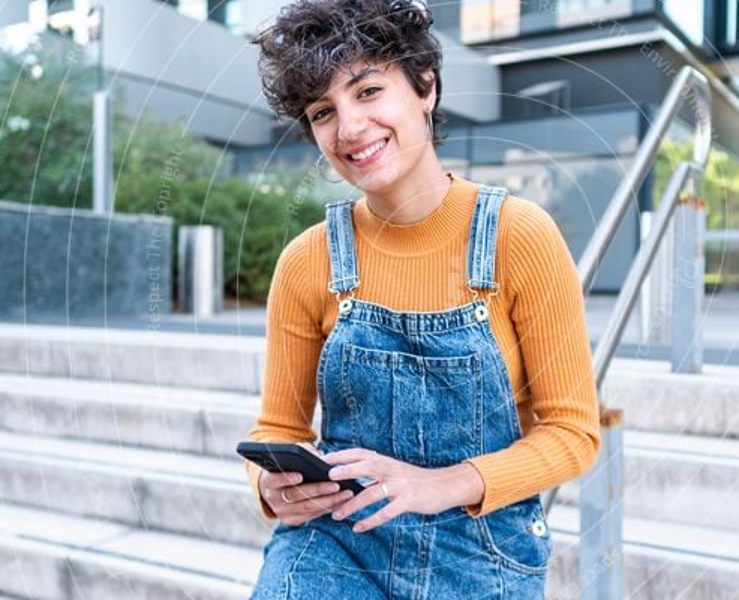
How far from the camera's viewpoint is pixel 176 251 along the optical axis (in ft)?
14.0

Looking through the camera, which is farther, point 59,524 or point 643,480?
point 59,524

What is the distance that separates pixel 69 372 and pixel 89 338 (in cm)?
11

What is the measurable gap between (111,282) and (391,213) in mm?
3132

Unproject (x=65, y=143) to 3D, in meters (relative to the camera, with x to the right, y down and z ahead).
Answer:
(-1.23, -0.64, 3.54)

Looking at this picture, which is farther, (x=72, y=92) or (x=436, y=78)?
(x=72, y=92)

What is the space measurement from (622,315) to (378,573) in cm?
66

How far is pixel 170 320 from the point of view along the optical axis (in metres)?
3.45

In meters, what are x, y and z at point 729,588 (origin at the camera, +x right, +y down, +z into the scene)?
(0.57, 0.46, 1.24)

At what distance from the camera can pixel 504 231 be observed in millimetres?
763

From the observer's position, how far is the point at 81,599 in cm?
173

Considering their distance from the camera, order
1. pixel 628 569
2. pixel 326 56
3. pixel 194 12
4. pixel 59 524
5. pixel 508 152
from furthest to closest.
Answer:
pixel 508 152
pixel 59 524
pixel 194 12
pixel 628 569
pixel 326 56

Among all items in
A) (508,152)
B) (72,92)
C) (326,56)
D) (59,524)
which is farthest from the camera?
(72,92)

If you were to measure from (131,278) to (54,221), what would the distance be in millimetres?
530

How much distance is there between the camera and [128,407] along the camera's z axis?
2.13 m

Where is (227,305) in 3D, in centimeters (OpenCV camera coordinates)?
(-73, 3, 437)

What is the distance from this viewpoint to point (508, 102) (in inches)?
103

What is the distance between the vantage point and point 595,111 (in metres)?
3.21

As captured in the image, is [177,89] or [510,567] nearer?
[510,567]

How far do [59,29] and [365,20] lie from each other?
2.61 meters

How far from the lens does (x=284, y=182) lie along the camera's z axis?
13.8ft

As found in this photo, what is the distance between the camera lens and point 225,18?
2.43 m

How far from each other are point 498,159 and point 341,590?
5.50ft
